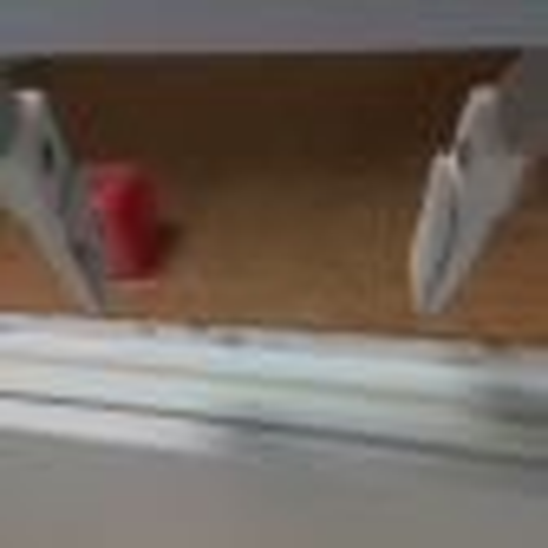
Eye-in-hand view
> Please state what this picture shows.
The picture shows the open jaws of a gripper above a brown surface, with a red block partly hidden behind the left jaw.
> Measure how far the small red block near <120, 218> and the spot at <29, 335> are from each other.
In the real scene, the small red block near <120, 218> and the spot at <29, 335> are separated by 6.4 centimeters, point to point.
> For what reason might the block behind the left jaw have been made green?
The block behind the left jaw is red, not green.
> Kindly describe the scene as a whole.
Two pale gripper jaws with dark marks extend into view from the left and right sides, spread apart over a brown surface. A red block lies behind the left jaw. A whitish, blurred edge with dark lines crosses the lower part of the view, with a plain grayish area beneath it.
